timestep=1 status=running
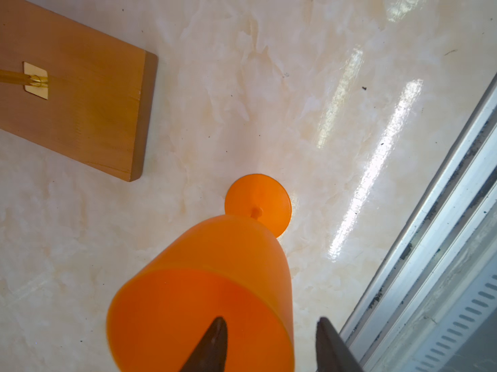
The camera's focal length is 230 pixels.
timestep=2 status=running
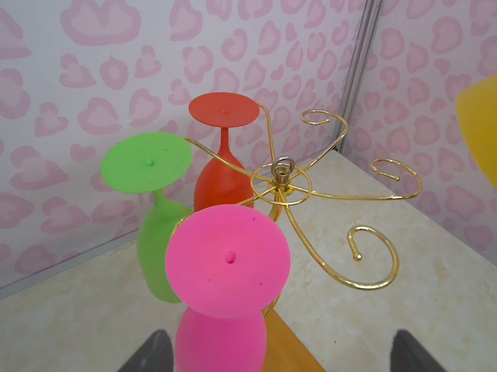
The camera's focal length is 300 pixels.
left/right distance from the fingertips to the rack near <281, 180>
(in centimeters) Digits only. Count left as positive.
-0.6

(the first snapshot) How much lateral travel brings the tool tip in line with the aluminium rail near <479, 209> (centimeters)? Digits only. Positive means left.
-20.9

